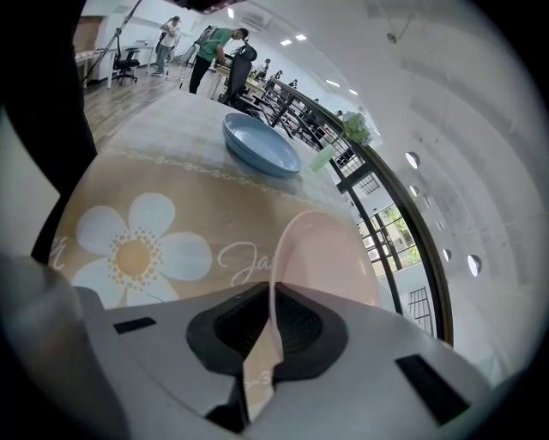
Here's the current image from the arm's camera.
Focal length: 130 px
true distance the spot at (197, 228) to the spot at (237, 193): 3.8 in.
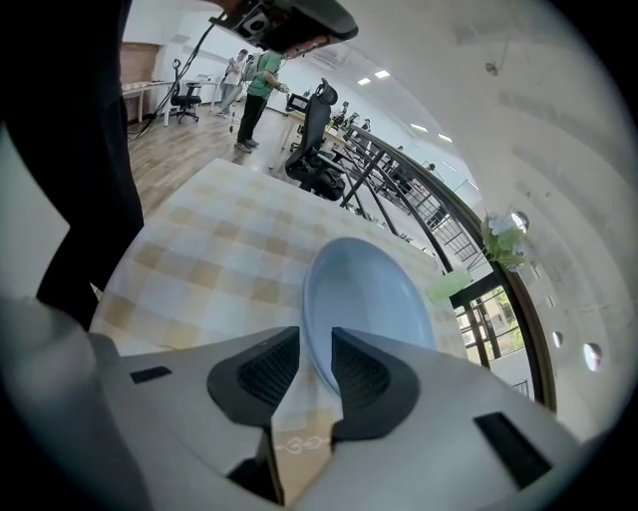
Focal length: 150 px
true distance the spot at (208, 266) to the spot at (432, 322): 18.2 in.
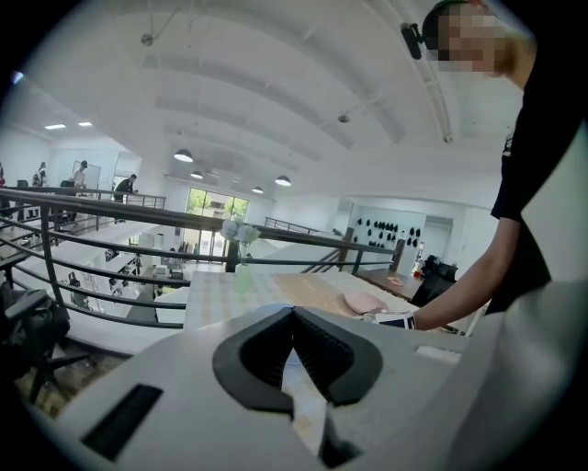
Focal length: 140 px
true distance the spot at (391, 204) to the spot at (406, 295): 151.3 in.
